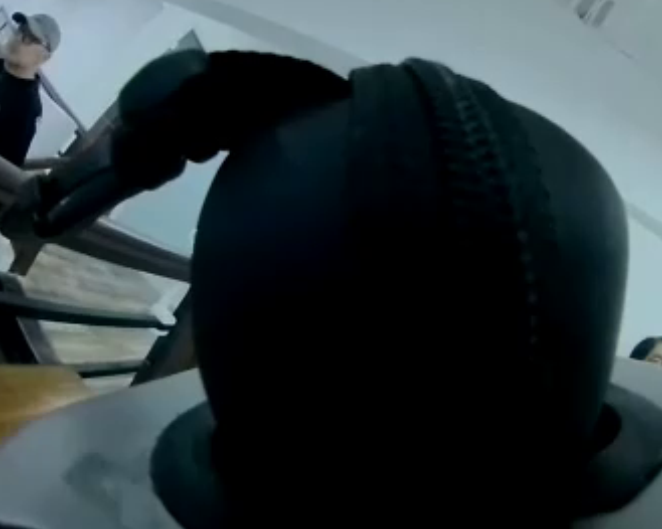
> Tell me the distance from the viewpoint to the point at 280,7.
Around 1.4 meters.
> Camera-to-point at 248,31 range?
Around 1.6 meters.
> What depth would a depth sensor at the camera report for the point at 644,47?
Around 0.9 meters.
> Now find how far the point at 280,7 is from the point at 644,47.
Around 2.3 meters.
